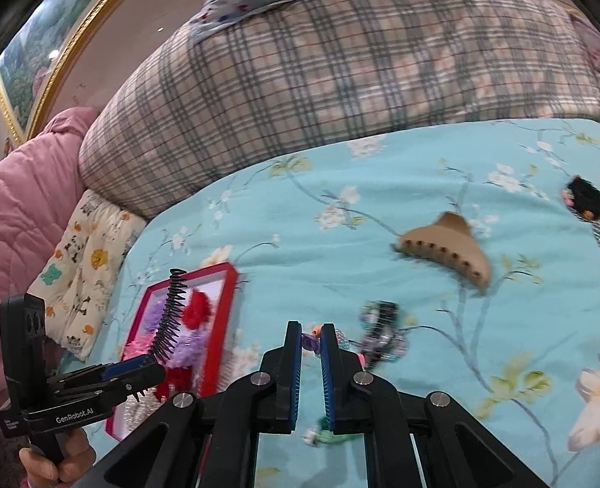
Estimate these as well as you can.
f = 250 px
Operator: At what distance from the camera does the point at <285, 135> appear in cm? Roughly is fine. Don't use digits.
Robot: Forty-four centimetres
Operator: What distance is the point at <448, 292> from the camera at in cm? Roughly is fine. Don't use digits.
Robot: Twenty-one centimetres
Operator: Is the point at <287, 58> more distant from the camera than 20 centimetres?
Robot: Yes
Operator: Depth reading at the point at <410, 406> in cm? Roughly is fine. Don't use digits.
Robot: Six centimetres
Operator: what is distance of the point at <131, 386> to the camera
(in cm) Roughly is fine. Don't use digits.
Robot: Fifteen centimetres
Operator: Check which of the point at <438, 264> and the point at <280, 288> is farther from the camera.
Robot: The point at <280, 288>
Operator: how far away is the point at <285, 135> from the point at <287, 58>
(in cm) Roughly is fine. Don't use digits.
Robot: Fifteen centimetres
